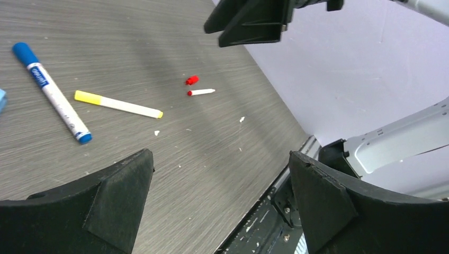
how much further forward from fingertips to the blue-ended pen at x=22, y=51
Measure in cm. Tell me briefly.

Approximately 16.0 cm.

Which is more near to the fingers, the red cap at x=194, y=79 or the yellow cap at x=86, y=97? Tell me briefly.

My pick is the yellow cap.

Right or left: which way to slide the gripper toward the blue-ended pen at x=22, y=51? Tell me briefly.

left

